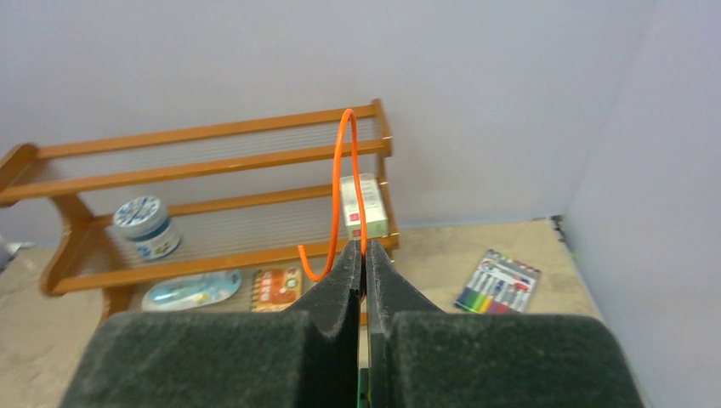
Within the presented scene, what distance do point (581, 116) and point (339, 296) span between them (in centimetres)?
63.6

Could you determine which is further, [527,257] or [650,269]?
[527,257]

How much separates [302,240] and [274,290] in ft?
0.448

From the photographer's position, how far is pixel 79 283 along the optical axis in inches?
19.75

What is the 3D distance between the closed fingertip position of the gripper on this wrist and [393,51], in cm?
43.4

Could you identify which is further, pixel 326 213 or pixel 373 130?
pixel 326 213

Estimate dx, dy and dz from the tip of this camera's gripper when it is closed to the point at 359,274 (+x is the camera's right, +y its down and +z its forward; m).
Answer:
(-0.001, 0.003, -0.044)

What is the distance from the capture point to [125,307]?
2.116 ft

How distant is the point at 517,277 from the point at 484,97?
0.307 m

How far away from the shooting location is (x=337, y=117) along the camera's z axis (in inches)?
20.37

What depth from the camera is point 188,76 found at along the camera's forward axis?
20.85 inches

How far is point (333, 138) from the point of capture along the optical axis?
1.734 feet

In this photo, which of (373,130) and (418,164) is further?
(418,164)

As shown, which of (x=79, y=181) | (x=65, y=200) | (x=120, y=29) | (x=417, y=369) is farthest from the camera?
(x=65, y=200)

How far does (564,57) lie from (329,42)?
13.19 inches

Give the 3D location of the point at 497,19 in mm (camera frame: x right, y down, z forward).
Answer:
(173, -252, 486)

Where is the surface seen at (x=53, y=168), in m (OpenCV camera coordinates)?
(-0.437, -0.058, 0.508)

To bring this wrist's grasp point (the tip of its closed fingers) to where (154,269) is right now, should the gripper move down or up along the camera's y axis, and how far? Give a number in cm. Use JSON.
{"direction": "down", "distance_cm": 6.7}

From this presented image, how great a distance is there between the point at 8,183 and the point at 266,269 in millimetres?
364

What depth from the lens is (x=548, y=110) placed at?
0.583m

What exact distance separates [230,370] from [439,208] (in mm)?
712

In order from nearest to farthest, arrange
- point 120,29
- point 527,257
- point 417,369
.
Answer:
point 417,369 → point 120,29 → point 527,257

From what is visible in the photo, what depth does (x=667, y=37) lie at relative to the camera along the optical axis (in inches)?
18.39

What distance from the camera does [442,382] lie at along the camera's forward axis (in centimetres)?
3.1

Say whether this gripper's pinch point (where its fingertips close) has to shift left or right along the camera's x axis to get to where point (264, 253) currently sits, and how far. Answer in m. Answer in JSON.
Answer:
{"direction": "left", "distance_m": 0.142}

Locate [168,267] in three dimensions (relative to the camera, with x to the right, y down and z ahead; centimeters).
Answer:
(-27.8, 8.0, 51.3)

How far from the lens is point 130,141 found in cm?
50.7
